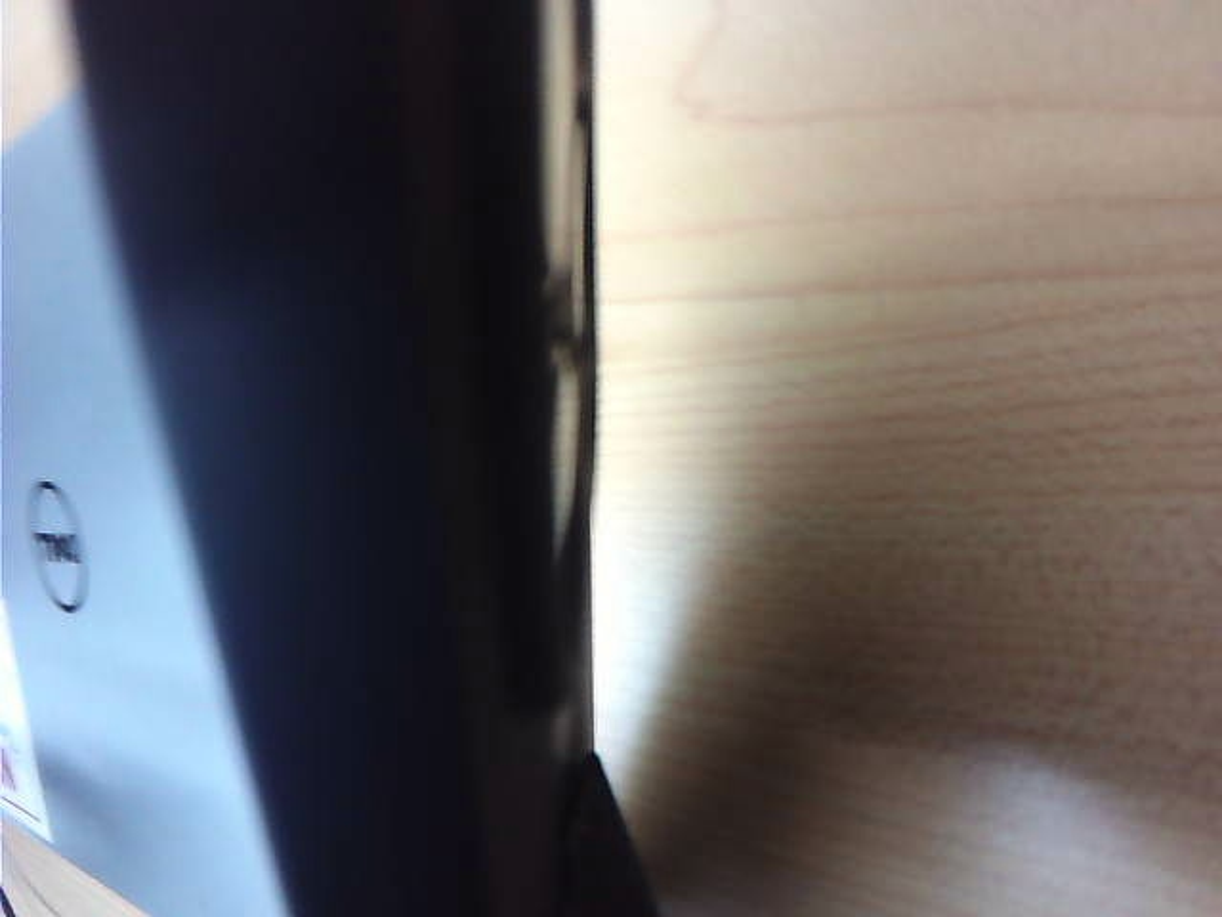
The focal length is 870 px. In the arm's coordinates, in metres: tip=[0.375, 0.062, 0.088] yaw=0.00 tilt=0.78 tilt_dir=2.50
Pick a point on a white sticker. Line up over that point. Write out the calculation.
White sticker: pixel (23, 803)
Spot straight below the gripper: (765, 671)
Error right in the image ≈ -0.314 m
Error up in the image ≈ -0.129 m
Image right, in the arm's axes = (cos(yaw), sin(yaw)) = (cos(0.00), sin(0.00)) = (1.000, 0.000)
Image up, in the arm's axes = (-sin(yaw), cos(yaw)) = (0.000, 1.000)
Move = error right · image right + error up · image up = -0.314 · (1.000, 0.000) + (-0.129) · (0.000, 1.000) = (-0.314, -0.129) m
Target = tip + move = (0.375, 0.062) + (-0.314, -0.129) = (0.061, -0.067) m
Length of the move = √((-0.314)² + (-0.129)²) = 0.339 m
Lined up to begin with (within 0.02 m)? 0.339 ≥ 0.02, so no
